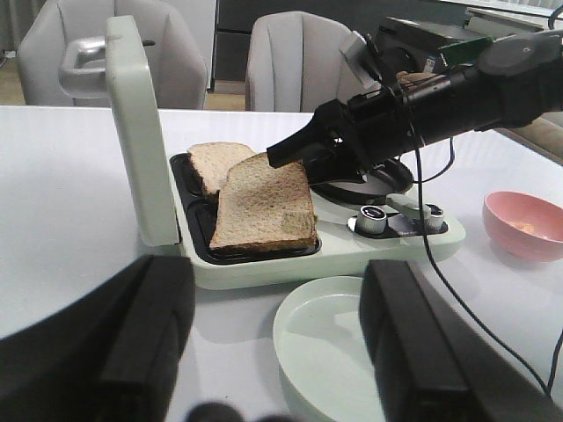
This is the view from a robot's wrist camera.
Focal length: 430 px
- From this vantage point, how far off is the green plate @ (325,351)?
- 0.407 m.
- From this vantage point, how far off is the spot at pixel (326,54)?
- 1.445 m.
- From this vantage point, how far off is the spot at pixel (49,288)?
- 0.434 m.
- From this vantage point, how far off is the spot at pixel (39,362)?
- 0.064 m.
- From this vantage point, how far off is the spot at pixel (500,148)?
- 1.004 m.
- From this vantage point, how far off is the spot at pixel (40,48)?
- 1.107 m.
